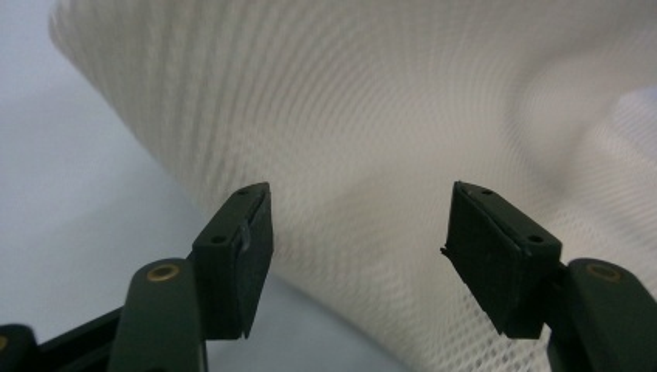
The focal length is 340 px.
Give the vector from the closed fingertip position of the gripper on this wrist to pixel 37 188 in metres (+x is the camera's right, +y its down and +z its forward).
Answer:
(-0.123, -0.007, 0.017)

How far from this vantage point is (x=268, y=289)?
0.128 metres

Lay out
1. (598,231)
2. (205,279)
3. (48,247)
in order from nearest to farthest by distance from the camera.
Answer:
(205,279) → (48,247) → (598,231)

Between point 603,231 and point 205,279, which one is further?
point 603,231

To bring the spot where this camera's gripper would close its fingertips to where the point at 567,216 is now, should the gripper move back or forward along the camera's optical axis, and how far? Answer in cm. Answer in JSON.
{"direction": "forward", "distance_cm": 7.5}

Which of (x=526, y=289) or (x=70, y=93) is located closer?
(x=526, y=289)

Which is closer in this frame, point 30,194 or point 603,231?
point 30,194

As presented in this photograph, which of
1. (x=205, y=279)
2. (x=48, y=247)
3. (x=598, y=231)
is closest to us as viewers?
(x=205, y=279)

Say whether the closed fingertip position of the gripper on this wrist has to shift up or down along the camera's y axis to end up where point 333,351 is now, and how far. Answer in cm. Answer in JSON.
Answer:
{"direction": "down", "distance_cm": 5.7}

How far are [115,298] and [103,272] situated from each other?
11 millimetres

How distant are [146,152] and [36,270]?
58 mm

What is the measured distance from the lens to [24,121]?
0.140 meters

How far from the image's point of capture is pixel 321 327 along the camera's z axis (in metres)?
0.134

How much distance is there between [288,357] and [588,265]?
102mm

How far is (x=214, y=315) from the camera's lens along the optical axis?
6.9 cm

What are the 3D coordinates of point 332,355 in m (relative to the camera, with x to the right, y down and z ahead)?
(0.001, 0.066, 0.131)

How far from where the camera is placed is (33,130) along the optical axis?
0.139 metres

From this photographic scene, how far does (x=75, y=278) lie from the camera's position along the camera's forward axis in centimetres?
12.1

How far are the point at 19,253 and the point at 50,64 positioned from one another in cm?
8.9

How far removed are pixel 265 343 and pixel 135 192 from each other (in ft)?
0.264

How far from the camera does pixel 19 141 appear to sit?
0.447 ft

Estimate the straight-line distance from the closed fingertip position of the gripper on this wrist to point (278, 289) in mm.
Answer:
45

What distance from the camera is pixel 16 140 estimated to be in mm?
136

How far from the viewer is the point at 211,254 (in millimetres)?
67

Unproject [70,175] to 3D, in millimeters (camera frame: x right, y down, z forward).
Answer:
(-105, -4, 135)

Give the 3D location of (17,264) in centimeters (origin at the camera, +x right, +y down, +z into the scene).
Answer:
(-11.0, 2.8, 11.8)

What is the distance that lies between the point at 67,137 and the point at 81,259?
55 mm
